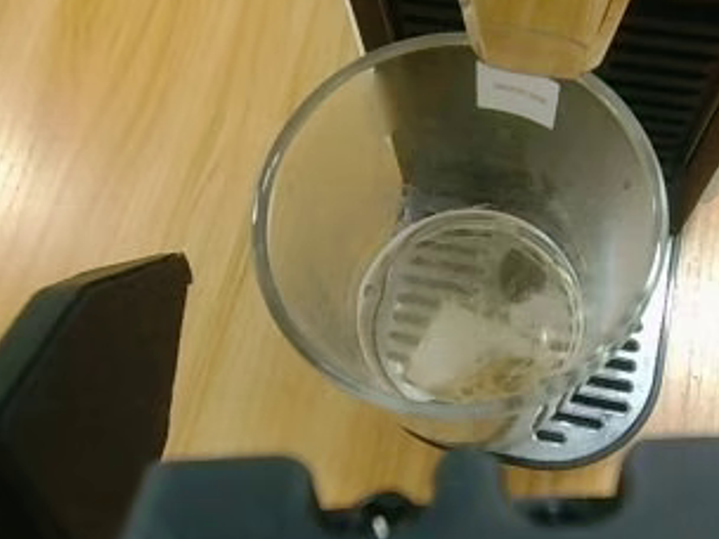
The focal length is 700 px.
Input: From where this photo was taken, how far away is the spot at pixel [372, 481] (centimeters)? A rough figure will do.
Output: 21 centimeters
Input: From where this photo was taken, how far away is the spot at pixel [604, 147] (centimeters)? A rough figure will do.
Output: 13 centimeters
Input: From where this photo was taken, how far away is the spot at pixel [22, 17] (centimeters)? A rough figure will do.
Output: 31 centimeters
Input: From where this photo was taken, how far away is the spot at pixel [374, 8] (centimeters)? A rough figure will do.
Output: 14 centimeters
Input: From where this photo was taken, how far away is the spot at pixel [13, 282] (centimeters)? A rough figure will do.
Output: 26 centimeters
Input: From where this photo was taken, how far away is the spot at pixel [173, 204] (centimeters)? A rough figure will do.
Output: 26 centimeters
